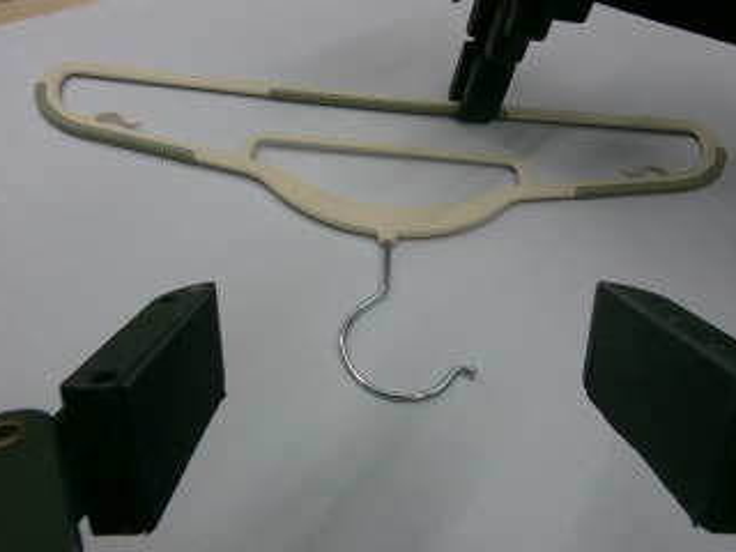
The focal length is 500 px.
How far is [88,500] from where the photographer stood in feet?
0.224

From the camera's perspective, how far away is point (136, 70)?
1.021 ft

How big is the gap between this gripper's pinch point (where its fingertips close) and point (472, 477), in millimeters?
80

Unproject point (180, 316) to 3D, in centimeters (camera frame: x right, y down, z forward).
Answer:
(-3.1, 0.7, 8.2)

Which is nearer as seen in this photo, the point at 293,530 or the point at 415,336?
the point at 293,530

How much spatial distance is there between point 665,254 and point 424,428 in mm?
160

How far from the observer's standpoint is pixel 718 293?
0.231 metres

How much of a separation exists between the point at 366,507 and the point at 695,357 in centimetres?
11.1

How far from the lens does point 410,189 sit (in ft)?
0.851

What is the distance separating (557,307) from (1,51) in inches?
14.55

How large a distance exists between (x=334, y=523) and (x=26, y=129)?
25.9 cm

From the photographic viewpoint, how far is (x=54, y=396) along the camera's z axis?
168mm

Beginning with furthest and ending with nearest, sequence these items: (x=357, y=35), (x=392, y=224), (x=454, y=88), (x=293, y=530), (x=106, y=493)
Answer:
(x=357, y=35), (x=454, y=88), (x=392, y=224), (x=293, y=530), (x=106, y=493)

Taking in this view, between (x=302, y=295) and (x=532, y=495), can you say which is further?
(x=302, y=295)

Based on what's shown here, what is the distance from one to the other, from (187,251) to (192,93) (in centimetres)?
13.7

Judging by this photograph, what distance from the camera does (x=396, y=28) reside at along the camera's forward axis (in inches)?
15.45

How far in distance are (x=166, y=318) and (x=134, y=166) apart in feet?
0.658

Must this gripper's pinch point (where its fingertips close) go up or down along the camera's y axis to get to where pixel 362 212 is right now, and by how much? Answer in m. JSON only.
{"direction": "up", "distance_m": 0.038}

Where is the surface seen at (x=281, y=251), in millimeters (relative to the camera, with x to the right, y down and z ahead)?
(-38, -11, 222)

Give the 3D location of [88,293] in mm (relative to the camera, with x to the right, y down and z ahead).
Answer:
(-112, 7, 198)

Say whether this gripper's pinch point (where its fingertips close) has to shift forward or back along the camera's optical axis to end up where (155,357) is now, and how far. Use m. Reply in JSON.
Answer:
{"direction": "back", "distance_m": 0.042}

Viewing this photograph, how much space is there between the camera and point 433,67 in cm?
35.3

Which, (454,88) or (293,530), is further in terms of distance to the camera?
(454,88)

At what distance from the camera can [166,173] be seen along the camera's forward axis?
0.250 m

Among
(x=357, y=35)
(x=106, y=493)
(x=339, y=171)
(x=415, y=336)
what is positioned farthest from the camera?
(x=357, y=35)

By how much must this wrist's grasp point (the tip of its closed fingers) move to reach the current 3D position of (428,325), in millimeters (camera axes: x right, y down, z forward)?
(15, 13, 88)

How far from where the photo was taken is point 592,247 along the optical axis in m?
0.243
